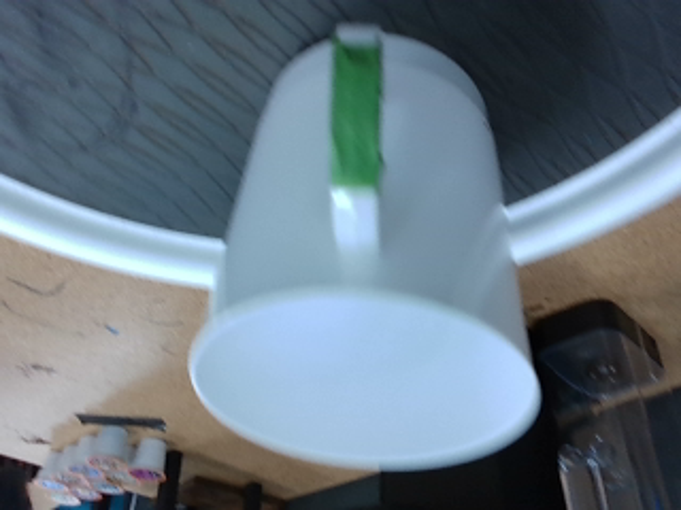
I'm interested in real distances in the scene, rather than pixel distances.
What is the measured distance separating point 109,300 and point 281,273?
0.534 meters

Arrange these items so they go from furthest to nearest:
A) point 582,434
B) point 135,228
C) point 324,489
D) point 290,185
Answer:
point 324,489
point 582,434
point 135,228
point 290,185

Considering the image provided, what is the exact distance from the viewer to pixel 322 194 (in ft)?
0.417

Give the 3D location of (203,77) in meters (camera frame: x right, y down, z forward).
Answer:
(-0.041, -0.049, 0.180)

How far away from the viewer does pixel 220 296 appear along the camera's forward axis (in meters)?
0.128

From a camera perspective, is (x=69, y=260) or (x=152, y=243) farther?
(x=69, y=260)

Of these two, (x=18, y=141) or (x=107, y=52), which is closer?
(x=107, y=52)

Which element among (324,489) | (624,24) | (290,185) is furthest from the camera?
(324,489)

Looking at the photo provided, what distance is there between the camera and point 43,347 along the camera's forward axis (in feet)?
2.244

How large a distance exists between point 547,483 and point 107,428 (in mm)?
579

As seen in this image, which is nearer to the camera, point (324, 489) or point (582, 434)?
point (582, 434)

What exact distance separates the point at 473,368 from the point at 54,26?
0.455 feet

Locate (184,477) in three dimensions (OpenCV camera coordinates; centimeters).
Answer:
(-25.6, 34.2, 100.2)

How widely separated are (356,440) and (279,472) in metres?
0.856

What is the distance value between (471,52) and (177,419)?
75.2 centimetres

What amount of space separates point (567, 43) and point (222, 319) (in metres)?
0.110

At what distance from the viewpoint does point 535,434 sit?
529mm

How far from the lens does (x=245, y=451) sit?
0.905m

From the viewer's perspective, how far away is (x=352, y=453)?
0.165 meters

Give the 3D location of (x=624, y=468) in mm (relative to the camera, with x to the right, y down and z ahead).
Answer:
(197, 155, 472)

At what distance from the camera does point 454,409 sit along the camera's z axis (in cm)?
16.2

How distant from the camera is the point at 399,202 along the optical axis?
12.7cm

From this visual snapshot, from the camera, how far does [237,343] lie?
15.4 cm
